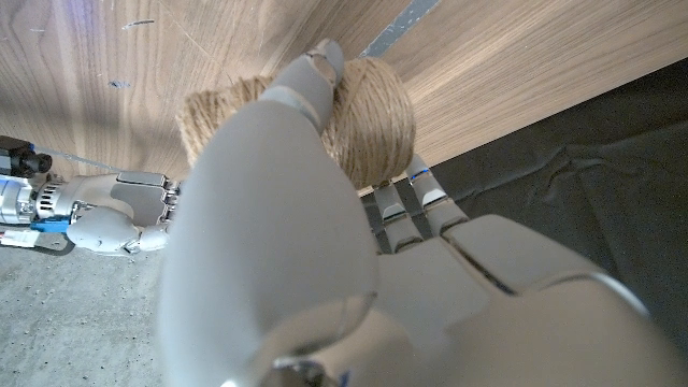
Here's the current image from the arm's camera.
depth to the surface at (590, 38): 25 cm
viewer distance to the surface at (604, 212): 28 cm
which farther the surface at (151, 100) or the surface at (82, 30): The surface at (151, 100)
